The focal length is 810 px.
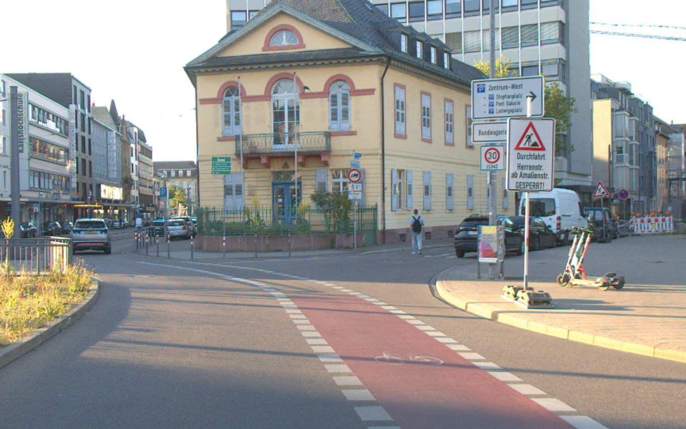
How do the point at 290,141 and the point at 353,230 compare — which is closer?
the point at 353,230

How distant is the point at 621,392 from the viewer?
314 inches

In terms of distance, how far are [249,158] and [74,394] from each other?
3360cm

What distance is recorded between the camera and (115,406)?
6872 mm

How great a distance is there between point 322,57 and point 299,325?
1151 inches

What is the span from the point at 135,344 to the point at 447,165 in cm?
3923

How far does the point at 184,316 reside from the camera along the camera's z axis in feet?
44.0

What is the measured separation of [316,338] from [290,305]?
14.1 feet

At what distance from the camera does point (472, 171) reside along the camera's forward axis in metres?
52.3

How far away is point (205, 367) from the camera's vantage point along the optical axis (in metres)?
8.85

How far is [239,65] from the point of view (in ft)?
135

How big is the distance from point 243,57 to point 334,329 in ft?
102

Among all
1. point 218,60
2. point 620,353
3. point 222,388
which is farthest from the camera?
point 218,60

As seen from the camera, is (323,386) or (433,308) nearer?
(323,386)

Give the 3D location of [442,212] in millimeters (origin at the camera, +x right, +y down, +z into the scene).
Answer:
(5720, -128, 47489)

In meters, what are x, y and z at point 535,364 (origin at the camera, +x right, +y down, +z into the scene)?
(2.23, 1.66, 9.56)

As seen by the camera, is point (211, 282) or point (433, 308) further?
point (211, 282)

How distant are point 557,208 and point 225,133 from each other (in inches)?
660

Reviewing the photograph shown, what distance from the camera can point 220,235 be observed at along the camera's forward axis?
34.9 m

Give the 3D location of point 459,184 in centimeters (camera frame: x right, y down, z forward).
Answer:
(708, -170, 5003)

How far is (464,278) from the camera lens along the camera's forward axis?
21250 mm

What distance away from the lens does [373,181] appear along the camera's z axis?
132ft

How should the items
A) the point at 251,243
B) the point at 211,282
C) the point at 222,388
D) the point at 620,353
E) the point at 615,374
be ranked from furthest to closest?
the point at 251,243, the point at 211,282, the point at 620,353, the point at 615,374, the point at 222,388
